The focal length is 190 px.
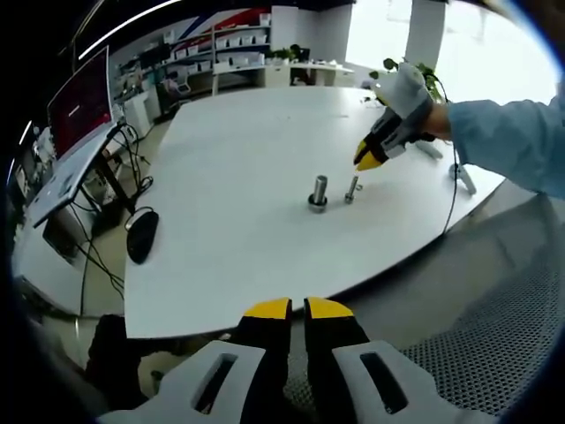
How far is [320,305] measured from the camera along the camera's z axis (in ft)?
0.306

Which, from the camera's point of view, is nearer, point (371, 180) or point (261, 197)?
point (261, 197)

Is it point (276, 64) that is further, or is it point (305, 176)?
point (276, 64)

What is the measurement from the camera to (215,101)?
0.831 meters

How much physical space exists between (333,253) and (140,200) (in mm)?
465

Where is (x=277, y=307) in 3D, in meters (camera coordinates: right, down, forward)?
(-0.009, 0.052, 0.095)

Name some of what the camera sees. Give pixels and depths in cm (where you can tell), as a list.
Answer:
- computer mouse [141,234]: 26.8 cm
- mesh chair [494,336]

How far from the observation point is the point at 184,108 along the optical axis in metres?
0.808

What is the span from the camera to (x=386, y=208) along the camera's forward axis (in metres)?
0.358

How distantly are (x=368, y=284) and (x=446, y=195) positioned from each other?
387mm

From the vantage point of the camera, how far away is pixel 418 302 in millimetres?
234

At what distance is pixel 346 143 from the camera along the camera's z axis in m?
0.521

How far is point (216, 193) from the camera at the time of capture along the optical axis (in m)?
0.368

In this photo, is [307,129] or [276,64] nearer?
[307,129]

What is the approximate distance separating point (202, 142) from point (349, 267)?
546 mm

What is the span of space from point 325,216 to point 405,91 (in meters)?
0.252

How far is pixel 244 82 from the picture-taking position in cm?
372.5

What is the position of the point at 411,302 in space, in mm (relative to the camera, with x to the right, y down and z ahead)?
(192, 143, 236)
